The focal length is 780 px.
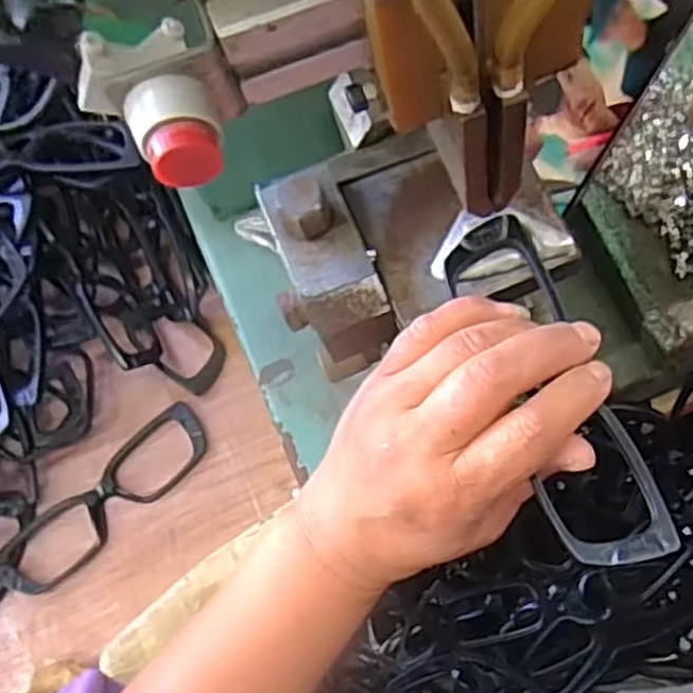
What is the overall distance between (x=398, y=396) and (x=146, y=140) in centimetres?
11.3

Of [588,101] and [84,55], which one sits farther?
[588,101]

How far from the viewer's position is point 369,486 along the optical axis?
0.923 feet

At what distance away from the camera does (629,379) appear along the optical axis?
429mm

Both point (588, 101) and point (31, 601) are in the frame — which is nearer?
point (588, 101)

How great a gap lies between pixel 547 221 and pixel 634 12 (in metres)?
0.152

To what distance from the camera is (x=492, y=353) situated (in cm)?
25.7

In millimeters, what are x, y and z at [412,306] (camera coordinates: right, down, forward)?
(27, -15, 310)

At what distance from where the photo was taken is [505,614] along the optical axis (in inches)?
17.37

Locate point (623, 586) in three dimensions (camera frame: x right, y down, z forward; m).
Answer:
(0.155, 0.134, 0.408)

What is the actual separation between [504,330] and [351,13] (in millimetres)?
112

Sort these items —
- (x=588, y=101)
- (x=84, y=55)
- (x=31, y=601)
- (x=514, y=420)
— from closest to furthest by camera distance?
1. (x=84, y=55)
2. (x=514, y=420)
3. (x=588, y=101)
4. (x=31, y=601)

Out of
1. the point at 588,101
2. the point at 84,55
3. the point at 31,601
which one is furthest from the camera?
the point at 31,601

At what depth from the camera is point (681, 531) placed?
1.293 feet

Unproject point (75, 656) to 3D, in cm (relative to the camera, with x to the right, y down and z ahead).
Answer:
(-15.0, 17.7, 45.7)

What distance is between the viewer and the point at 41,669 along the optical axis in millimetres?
458

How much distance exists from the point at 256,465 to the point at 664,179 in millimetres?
297

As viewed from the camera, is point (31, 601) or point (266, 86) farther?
point (31, 601)

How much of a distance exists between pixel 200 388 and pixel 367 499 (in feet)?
0.821

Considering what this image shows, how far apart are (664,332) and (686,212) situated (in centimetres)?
8.1

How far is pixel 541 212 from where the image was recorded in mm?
313

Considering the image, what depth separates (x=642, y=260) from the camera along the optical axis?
0.422 meters

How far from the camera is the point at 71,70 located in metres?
0.219
